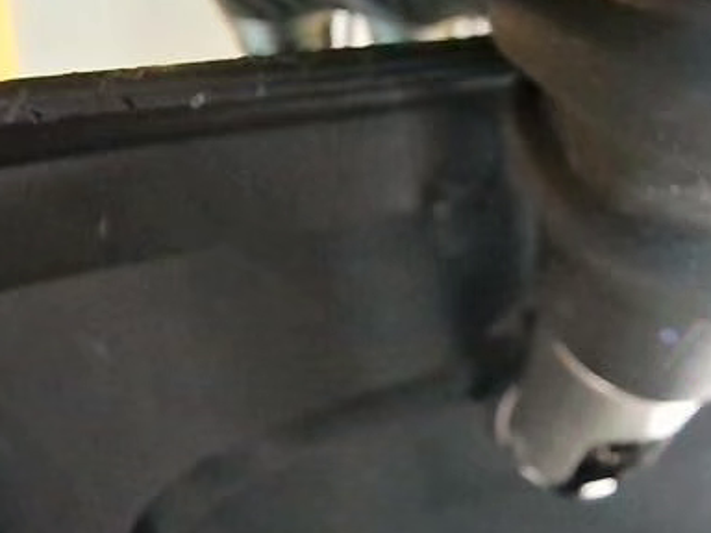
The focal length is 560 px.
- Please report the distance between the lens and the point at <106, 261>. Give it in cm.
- That's 6.2 cm.
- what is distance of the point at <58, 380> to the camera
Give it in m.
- Around 0.066 m.
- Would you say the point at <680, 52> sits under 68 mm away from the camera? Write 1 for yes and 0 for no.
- 1
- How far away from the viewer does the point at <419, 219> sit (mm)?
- Estimated at 62 mm.
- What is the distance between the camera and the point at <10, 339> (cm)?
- It's about 6.5 cm away.
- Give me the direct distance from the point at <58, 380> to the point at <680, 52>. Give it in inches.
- I'd say 2.6 in.
